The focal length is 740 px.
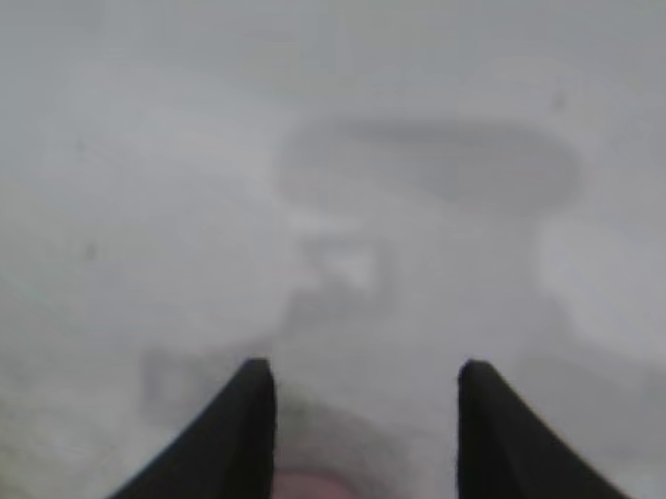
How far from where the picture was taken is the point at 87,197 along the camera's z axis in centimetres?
21.7

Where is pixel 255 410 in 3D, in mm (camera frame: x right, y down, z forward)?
(-11, 22, 104)

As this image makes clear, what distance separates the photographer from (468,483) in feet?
0.366

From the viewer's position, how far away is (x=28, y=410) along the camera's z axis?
0.220 m

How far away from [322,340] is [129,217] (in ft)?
0.214

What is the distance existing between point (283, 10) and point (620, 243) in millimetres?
113

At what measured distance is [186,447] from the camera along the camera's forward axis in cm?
9.3

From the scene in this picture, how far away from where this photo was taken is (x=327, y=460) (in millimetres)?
210

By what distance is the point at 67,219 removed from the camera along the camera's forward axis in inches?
8.57

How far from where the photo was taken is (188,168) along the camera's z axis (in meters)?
0.212

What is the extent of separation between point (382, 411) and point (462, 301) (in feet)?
0.124

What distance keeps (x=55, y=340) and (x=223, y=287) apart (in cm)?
5.1

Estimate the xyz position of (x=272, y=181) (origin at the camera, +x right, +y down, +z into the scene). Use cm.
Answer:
(-1.7, -1.9, 20.8)

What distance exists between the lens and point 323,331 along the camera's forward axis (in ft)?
0.681

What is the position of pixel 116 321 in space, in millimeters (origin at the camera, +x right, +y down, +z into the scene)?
(-61, 20, 216)

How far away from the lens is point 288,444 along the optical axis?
21.1 centimetres

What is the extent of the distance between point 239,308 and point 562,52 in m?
0.114

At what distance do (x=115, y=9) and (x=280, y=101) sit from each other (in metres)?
0.056
